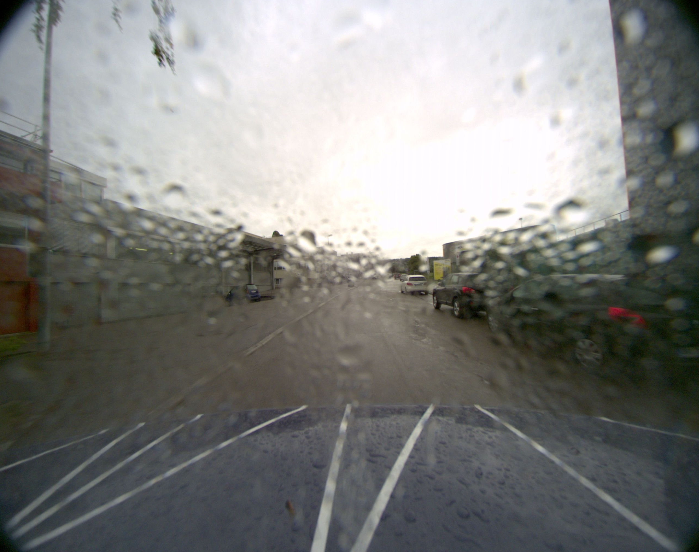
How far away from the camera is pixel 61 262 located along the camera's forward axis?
45.8 feet

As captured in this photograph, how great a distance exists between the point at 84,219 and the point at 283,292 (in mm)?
16667

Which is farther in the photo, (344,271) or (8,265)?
(344,271)

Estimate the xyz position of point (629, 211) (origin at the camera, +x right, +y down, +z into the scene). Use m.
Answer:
(11.00, -2.54, 9.79)

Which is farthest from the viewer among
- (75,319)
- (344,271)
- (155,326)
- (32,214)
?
(344,271)

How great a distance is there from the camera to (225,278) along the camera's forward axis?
84.1ft

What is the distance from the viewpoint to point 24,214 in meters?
12.3

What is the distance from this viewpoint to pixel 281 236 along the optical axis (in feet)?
157

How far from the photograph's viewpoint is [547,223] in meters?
42.3

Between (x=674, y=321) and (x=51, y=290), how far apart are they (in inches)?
901

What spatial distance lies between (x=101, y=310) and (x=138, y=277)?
295cm

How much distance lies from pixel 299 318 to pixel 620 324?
9.00m

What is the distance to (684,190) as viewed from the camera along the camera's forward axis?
8.31 metres

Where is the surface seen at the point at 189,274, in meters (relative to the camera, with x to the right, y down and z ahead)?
(-13.90, -0.15, 21.68)

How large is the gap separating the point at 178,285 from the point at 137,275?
3.39m

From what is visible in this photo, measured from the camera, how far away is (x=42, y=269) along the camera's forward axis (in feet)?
41.7

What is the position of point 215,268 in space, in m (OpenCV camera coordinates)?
(-13.11, -0.70, 24.39)

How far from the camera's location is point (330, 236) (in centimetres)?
3943

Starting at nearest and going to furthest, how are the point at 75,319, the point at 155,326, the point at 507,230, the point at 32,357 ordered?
the point at 32,357
the point at 155,326
the point at 75,319
the point at 507,230

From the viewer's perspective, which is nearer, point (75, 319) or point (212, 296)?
point (75, 319)

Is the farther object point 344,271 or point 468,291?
point 344,271

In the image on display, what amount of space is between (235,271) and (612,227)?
30.0m

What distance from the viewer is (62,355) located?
5594mm
